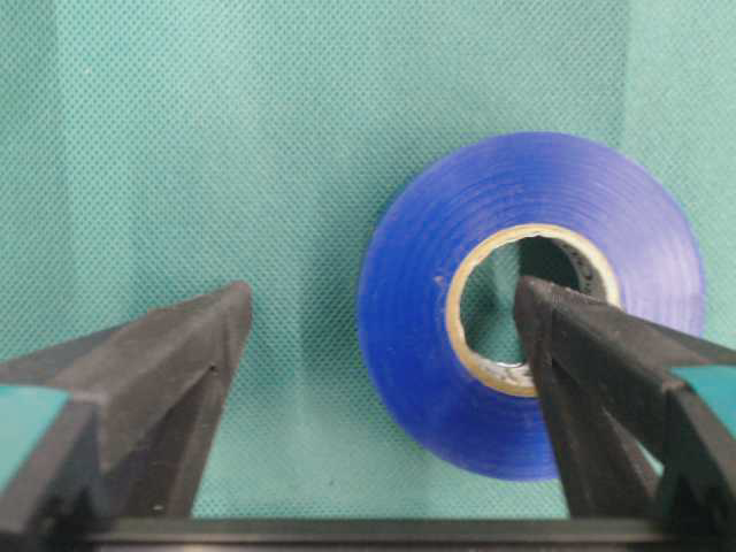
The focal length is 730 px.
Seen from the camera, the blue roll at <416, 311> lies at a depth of 15 centimeters.
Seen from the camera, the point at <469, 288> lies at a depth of 17 centimeters.
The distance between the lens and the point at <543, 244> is 17 centimeters.
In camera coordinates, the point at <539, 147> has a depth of 15 centimeters.
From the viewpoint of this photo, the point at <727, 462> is 8 centimeters away.
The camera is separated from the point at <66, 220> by 16 centimeters.
